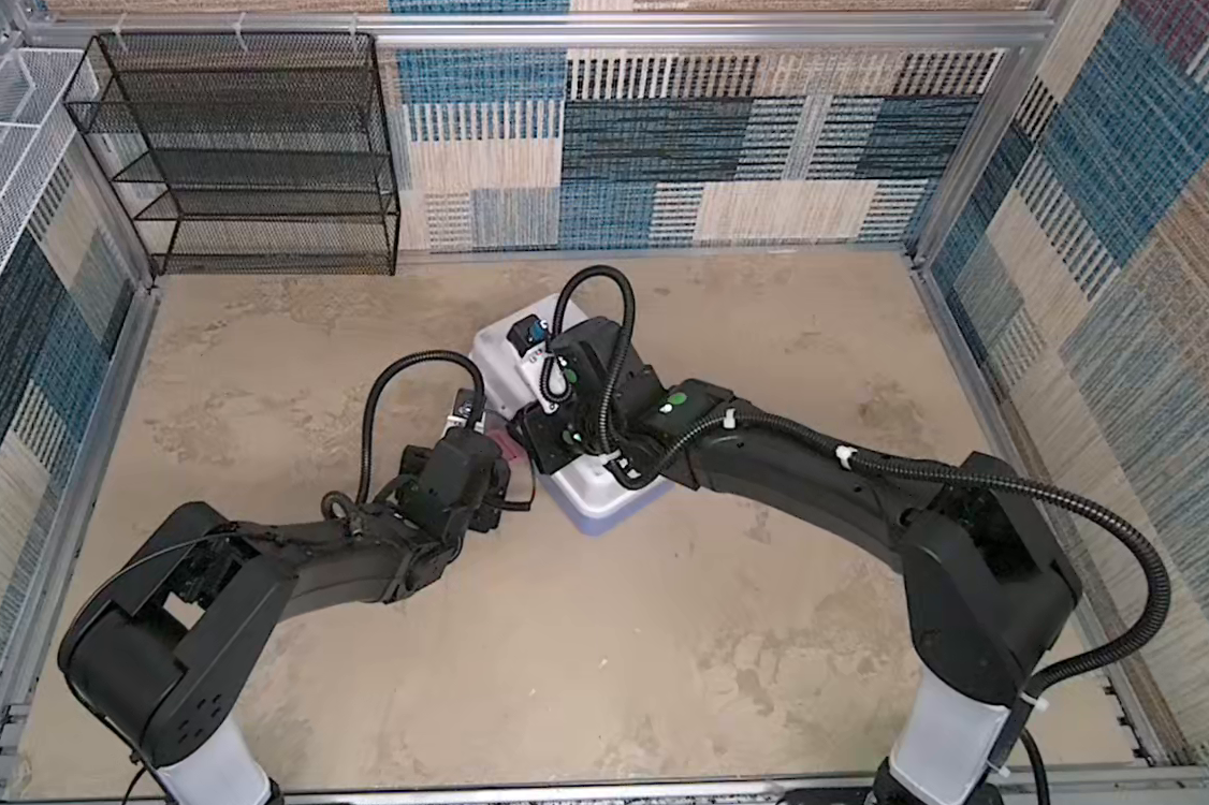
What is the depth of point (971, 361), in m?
1.159
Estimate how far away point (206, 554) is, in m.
0.527
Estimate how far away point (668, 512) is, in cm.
94.8
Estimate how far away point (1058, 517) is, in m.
0.995
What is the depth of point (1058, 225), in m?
0.975
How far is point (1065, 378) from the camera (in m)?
0.973
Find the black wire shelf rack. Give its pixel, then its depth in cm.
(233, 152), 112.6 cm
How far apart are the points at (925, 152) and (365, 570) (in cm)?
97.8
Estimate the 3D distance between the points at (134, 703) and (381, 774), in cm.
41.0
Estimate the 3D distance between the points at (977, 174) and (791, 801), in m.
0.852
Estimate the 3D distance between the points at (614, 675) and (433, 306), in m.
0.561
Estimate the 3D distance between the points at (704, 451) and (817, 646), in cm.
38.9
